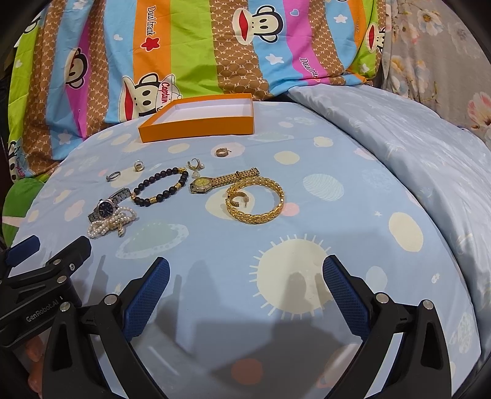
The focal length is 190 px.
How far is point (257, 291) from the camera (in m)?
0.124
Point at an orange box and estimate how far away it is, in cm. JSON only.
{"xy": [176, 115], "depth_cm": 39.9}
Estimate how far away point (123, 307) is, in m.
0.061
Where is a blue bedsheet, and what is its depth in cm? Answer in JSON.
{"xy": [246, 319], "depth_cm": 11.0}
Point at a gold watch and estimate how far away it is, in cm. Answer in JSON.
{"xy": [202, 184], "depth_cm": 19.8}
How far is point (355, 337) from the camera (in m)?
0.092
